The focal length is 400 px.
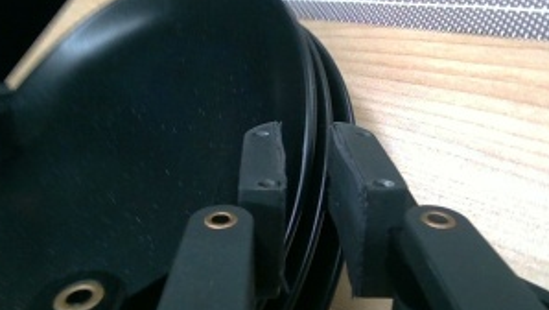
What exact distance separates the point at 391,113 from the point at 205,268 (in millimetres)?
115

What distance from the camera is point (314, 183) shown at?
0.095 meters

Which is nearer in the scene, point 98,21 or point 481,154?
point 481,154

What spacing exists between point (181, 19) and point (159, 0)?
18 mm

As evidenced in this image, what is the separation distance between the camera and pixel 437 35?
15.8 cm

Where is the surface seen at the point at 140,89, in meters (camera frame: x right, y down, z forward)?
(-0.069, -0.034, 0.204)

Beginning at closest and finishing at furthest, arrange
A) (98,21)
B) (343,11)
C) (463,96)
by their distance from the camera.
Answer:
(463,96) < (343,11) < (98,21)

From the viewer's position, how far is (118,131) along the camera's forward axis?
0.665ft

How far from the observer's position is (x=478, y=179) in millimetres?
128

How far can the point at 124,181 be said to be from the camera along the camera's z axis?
187mm

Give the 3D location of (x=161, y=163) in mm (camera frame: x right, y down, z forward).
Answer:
(-51, 4, 181)

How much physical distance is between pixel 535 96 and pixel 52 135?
0.226 meters

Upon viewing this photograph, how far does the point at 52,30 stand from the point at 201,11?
0.271m

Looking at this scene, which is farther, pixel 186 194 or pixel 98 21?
pixel 98 21

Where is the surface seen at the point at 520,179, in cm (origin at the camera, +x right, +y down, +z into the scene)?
(7.5, 0.7, 12.1)

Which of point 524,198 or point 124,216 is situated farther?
point 124,216

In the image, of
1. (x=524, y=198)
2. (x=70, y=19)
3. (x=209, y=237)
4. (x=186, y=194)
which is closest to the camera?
(x=209, y=237)

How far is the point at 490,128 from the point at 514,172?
0.017 meters

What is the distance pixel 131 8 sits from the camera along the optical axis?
20.9 cm

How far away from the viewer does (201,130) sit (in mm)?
176

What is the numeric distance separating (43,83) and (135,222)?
4.39 inches

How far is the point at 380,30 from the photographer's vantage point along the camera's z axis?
174mm

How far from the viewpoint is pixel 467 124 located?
137mm
